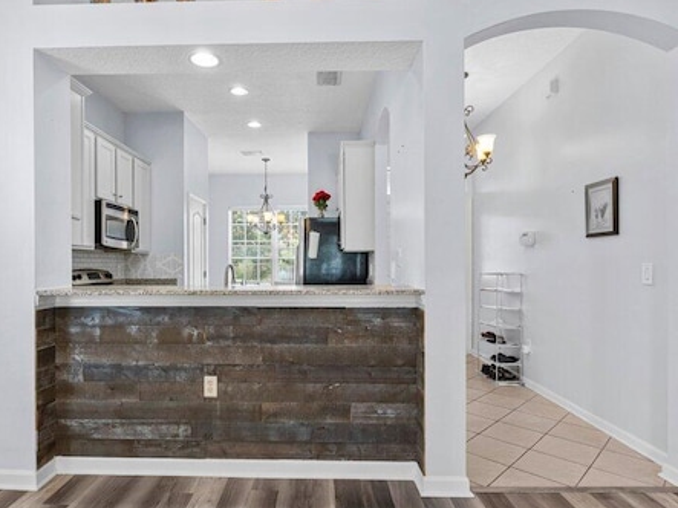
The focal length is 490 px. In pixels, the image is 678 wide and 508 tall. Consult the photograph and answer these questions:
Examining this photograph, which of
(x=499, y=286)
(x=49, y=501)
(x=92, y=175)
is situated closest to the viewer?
(x=49, y=501)

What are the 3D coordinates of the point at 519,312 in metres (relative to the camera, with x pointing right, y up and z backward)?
(1.73, -0.57, -4.88)

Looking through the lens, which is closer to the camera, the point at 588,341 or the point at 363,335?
the point at 363,335

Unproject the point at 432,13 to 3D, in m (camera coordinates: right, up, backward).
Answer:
(0.45, 1.17, -2.47)

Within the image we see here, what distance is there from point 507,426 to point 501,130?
124 inches

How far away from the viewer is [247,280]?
8552 millimetres

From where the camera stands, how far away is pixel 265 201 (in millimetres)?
7402

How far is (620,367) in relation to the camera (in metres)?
3.30

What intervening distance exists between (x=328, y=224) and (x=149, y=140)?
2225 mm

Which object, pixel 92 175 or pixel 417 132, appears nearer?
pixel 417 132

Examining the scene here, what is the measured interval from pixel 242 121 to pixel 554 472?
14.6 feet

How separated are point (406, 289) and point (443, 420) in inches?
25.7

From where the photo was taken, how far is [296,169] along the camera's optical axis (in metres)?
8.20

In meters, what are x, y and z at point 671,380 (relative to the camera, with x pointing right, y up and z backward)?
(1.67, -0.64, -2.59)

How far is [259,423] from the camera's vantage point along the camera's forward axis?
258 centimetres

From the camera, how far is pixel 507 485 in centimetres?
253

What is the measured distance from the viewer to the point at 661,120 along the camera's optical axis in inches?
116

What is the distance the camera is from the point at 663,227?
293 cm

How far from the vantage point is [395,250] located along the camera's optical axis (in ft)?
11.0

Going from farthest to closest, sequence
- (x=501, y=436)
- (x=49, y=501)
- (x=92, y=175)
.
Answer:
(x=92, y=175) > (x=501, y=436) > (x=49, y=501)

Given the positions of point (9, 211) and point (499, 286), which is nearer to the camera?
point (9, 211)

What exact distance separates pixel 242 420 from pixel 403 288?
3.63 feet

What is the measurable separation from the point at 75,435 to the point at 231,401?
34.1 inches
